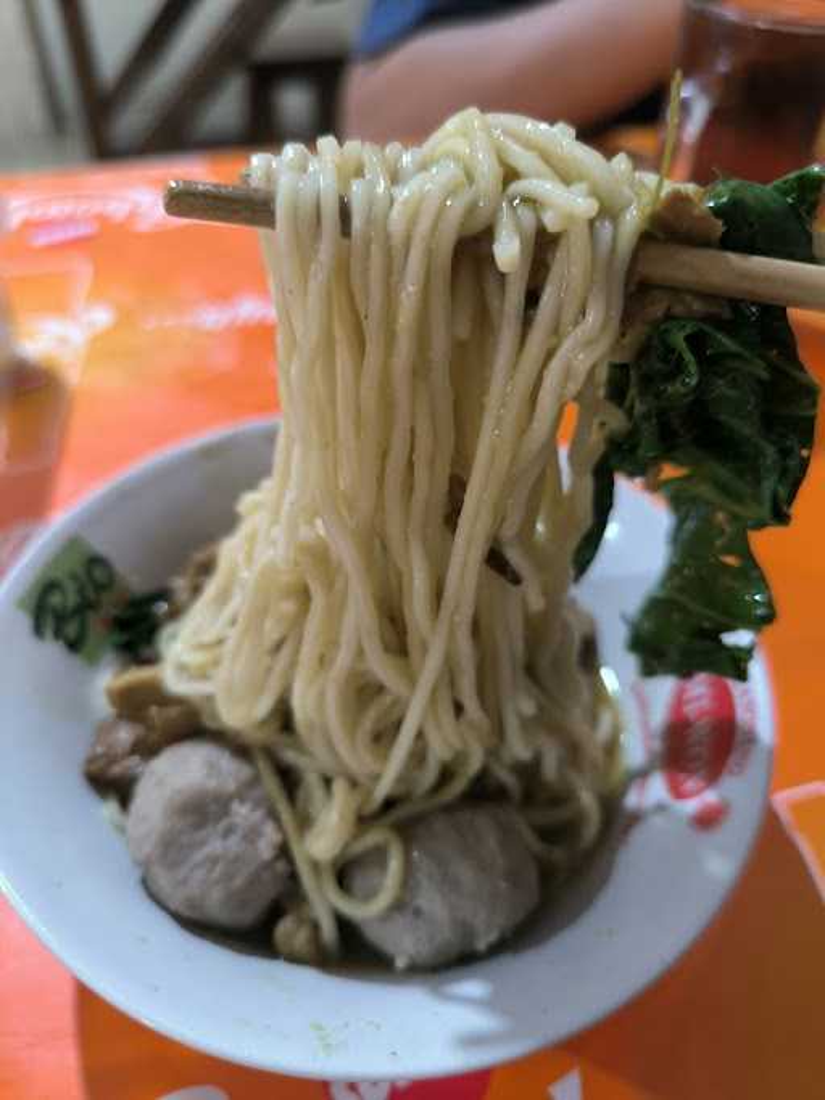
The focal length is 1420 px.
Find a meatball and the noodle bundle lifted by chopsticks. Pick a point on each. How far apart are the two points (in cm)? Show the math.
Meatball: pixel (451, 886), depth ≈ 28.1 cm
Noodle bundle lifted by chopsticks: pixel (421, 496), depth ≈ 27.1 cm
Gap in the image plane ≈ 7.7 cm
Depth gap = 28.1 - 27.1 = 1.0 cm
Distance = √(gap in the image plane² + depth gap²) = √(7.7² + 1.0²) = 7.8 cm
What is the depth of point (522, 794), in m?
0.31
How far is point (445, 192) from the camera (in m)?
0.24
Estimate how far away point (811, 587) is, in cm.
36.4
